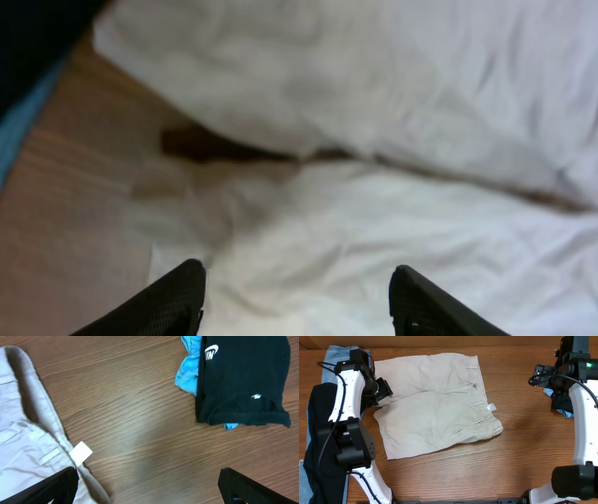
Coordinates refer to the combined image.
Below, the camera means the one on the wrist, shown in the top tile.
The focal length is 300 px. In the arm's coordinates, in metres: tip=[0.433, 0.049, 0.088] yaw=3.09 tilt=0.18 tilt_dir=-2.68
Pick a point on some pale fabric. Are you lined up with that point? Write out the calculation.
Pale fabric: at (374, 214)
Spot straight below the gripper: (273, 168)
Offset right in the picture: about 0.068 m
Offset up in the picture: about -0.039 m
Picture right, in the arm's axes = (cos(yaw), sin(yaw)) = (cos(3.09), sin(3.09)) = (-0.999, 0.052)
Picture up, in the arm's axes = (-sin(yaw), cos(yaw)) = (-0.052, -0.999)
Move = offset right * picture right + offset up * picture up = 0.068 * (-0.999, 0.052) + (-0.039) * (-0.052, -0.999) = (-0.066, 0.042) m
Target = tip + move = (0.433, 0.049) + (-0.066, 0.042) = (0.367, 0.091) m
Distance to move = sqrt((-0.066)^2 + 0.042^2) = 0.078 m
Lined up (within 0.02 m)? 0.078 >= 0.02, so no
